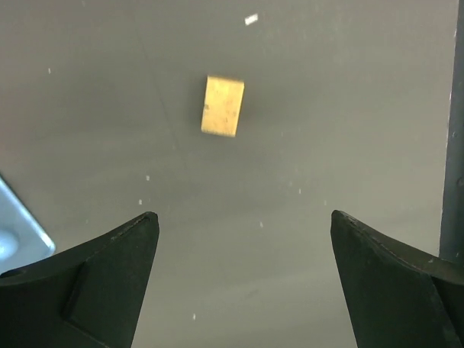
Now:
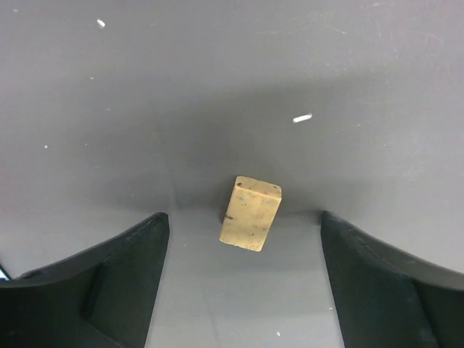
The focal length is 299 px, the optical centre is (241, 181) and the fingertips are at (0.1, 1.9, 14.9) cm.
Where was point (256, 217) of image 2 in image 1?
[226, 102]
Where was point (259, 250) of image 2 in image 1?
[233, 134]
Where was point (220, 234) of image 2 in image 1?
[201, 124]
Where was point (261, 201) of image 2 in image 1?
[229, 88]
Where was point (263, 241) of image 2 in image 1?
[236, 125]
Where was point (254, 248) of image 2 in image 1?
[229, 132]
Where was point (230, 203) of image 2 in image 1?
[206, 96]
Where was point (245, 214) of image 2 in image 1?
[218, 101]
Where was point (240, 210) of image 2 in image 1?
[213, 98]
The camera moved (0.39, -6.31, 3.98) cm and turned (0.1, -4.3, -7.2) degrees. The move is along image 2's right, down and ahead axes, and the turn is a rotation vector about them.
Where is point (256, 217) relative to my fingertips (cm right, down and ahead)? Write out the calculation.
Match in image 1: (226, 102)
Lens distortion: small
With the camera's turn undone = (226, 102) rotated by (-0.1, 4.3, 7.2) degrees = (258, 103)
Parallax in y = 103 - 217 = -114 px
Pixels from centre = 103 - 181 = -78 px
Depth = (focal length * move down - pixels from centre * move ahead) / parallax = (299 * (-6.31) - (-78) * 3.98) / (-114) = (-1886.69 - (-310.44)) / (-114) = -1576.25 / (-114) = 13.8 cm
Right of the camera = (x - centre x) * depth / focal length = (256 - 241) * 13.8 / 299 = 0.7 cm
Down from the camera = (y - centre y) * depth / focal length = (217 - 181) * 13.8 / 299 = 1.7 cm
From the fingertips = (right, down, depth) - fingertips = (0.7, 1.7, 13.8) - (0.1, 1.9, 14.9) = (0.6, -0.2, -1.1) cm
Would closing now pinch that exact spot? yes
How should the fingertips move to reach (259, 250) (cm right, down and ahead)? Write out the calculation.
Match in image 1: (233, 134)
Lens distortion: small
With the camera's turn undone = (233, 134) rotated by (-0.1, 4.3, 7.2) degrees = (261, 135)
Parallax in y = 135 - 250 = -115 px
Pixels from centre = 135 - 181 = -46 px
Depth = (focal length * move down - pixels from centre * move ahead) / parallax = (299 * (-6.31) - (-46) * 3.98) / (-115) = (-1886.69 - (-183.08)) / (-115) = -1703.61 / (-115) = 14.8 cm
Right of the camera = (x - centre x) * depth / focal length = (259 - 241) * 14.8 / 299 = 0.9 cm
Down from the camera = (y - centre y) * depth / focal length = (250 - 181) * 14.8 / 299 = 3.4 cm
From the fingertips = (right, down, depth) - fingertips = (0.9, 3.4, 14.8) - (0.1, 1.9, 14.9) = (0.8, 1.5, -0.1) cm
Would closing now pinch that exact spot? yes
